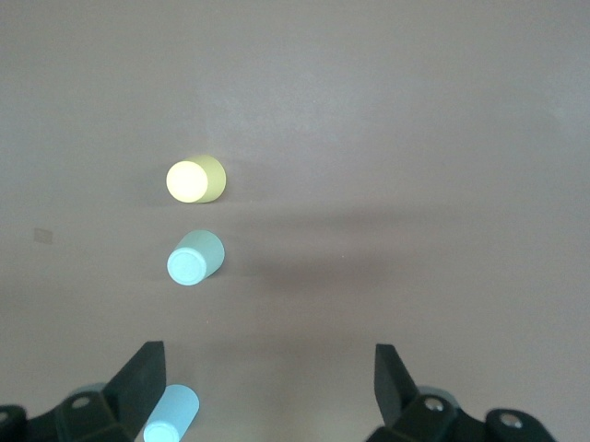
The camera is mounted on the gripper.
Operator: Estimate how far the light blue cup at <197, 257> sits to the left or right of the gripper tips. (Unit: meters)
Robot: left by 0.125 meters
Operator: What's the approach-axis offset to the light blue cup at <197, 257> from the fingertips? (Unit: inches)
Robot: 13.2 inches
